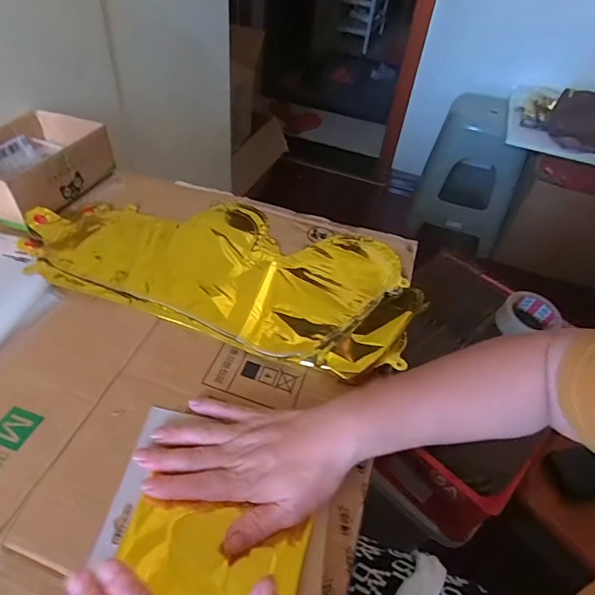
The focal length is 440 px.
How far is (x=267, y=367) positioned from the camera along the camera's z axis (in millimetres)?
440

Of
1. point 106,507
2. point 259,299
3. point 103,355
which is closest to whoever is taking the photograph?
point 106,507

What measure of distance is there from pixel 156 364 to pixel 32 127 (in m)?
0.497

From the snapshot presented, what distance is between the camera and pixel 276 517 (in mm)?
324

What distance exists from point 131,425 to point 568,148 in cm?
182.5

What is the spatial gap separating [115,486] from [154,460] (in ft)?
0.125

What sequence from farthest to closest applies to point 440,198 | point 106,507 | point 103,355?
point 440,198 > point 103,355 > point 106,507

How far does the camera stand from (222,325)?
0.465 meters

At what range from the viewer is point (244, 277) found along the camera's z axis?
0.512 metres

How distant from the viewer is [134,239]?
556 mm

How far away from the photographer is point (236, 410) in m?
0.390

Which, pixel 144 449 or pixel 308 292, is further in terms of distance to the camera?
pixel 308 292

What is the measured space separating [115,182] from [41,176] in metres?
0.118

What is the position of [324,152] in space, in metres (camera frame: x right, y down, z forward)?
(0.165, -0.919, 2.798)

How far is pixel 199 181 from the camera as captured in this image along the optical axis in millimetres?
1438

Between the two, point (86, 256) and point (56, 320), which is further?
point (86, 256)

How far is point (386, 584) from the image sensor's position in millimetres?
514

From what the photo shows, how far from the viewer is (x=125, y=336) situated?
0.444 meters

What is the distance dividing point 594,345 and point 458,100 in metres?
2.279

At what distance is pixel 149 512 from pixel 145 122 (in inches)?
43.76

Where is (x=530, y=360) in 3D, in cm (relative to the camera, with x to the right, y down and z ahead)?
(19.5, 5.2, 37.8)

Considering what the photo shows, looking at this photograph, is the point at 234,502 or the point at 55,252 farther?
the point at 55,252

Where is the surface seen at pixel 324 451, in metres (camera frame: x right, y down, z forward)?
(0.020, 0.117, 0.338)
